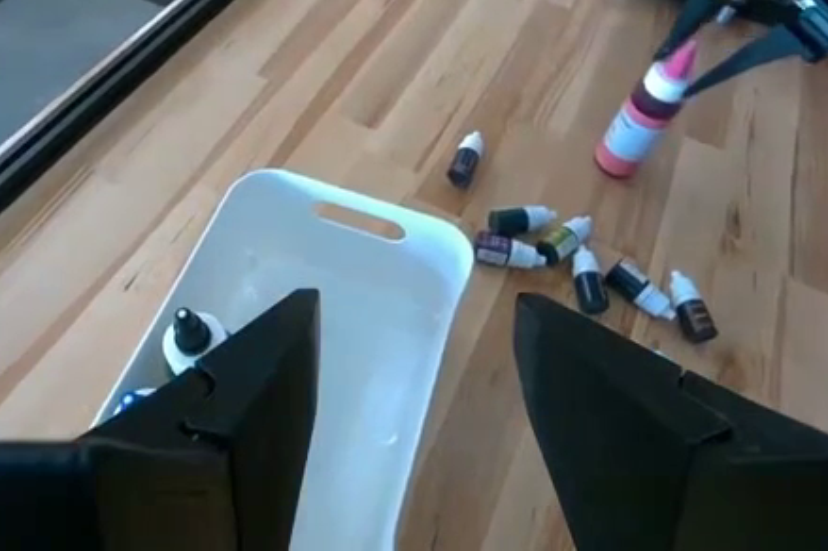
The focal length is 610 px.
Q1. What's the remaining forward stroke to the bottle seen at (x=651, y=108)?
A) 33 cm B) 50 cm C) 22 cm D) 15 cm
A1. A

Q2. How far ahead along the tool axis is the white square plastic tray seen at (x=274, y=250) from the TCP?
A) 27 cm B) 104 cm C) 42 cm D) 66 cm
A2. A

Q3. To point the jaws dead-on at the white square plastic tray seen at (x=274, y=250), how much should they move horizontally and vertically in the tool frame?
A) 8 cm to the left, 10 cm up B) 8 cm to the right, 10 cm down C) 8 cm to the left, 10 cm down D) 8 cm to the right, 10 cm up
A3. C

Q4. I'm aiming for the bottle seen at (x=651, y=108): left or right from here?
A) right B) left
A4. A

